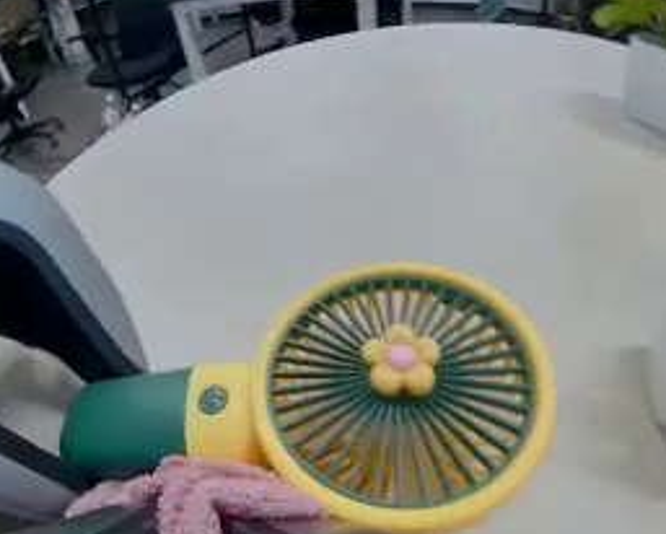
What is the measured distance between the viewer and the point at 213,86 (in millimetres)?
430

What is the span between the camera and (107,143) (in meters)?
0.339

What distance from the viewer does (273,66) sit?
466 mm

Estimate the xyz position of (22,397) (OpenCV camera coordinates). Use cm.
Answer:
(-13.8, 6.0, 13.4)

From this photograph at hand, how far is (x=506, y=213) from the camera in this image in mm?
230

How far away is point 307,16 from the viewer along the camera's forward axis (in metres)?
2.117

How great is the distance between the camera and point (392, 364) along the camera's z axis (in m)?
0.103

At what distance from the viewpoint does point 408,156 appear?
0.913ft

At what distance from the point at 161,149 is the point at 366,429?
0.995ft

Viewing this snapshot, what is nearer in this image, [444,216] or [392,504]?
[392,504]

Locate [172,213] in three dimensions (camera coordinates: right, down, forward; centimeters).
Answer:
(-10.1, -3.6, 23.9)

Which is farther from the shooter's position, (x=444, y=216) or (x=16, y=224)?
(x=444, y=216)

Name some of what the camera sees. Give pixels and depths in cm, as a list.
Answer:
- small handheld fan (405, 397): 10.1 cm

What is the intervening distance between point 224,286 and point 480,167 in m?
0.185

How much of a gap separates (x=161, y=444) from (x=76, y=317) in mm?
53

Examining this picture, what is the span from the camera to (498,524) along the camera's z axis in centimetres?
11.4

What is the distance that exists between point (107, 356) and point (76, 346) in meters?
0.014

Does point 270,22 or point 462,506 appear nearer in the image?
point 462,506
